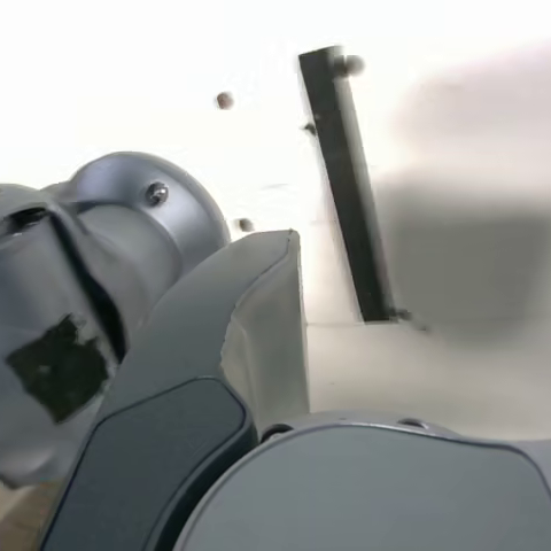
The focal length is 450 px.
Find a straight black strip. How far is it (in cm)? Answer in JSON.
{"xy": [328, 92], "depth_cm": 20.2}
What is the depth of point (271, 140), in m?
0.221
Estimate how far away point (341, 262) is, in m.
0.248
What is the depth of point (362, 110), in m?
0.202
